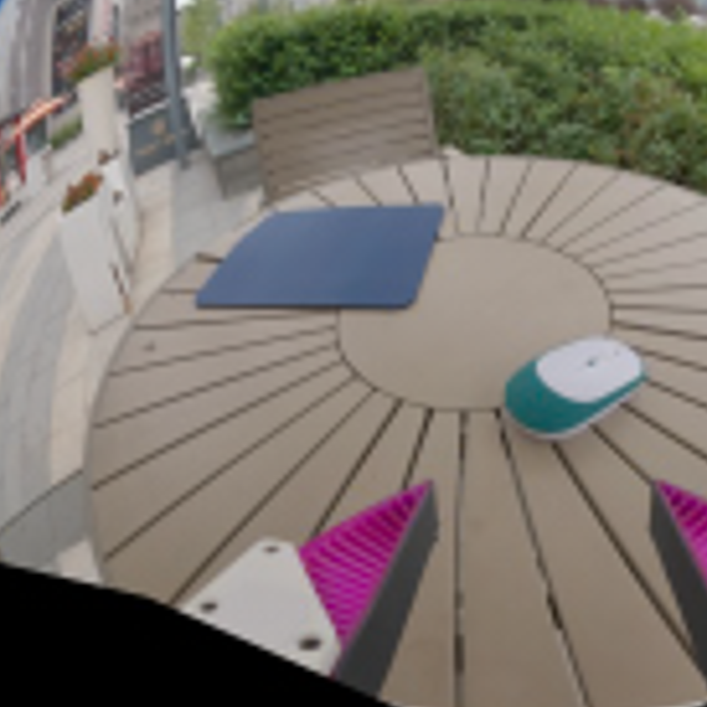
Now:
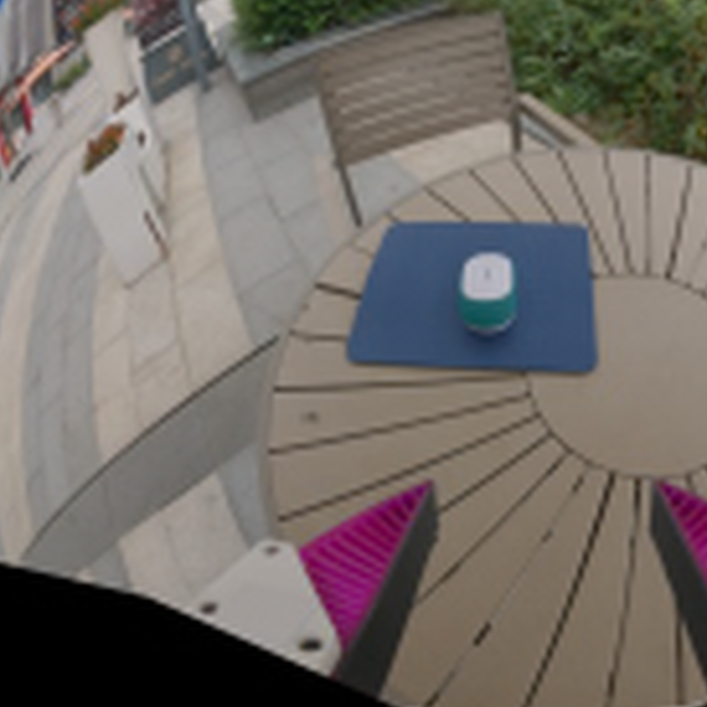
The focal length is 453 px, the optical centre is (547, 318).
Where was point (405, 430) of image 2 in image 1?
[212, 356]
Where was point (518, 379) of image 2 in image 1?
[330, 315]
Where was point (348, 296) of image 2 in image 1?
[214, 262]
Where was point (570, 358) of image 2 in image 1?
[388, 297]
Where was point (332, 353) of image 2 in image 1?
[185, 302]
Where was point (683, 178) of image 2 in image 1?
[566, 172]
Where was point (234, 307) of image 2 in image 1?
hidden
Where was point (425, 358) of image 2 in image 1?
[253, 300]
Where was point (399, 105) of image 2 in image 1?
[326, 152]
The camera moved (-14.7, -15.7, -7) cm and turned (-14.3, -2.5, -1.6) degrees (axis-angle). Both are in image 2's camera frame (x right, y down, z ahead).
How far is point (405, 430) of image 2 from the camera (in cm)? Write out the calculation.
Same point in image 1: (212, 356)
Lens distortion: too large to triangulate
Depth by eye ≈ 39.2 cm
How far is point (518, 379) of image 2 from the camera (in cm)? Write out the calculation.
Same point in image 1: (330, 315)
Lens distortion: too large to triangulate
Depth by eye ≈ 43.2 cm
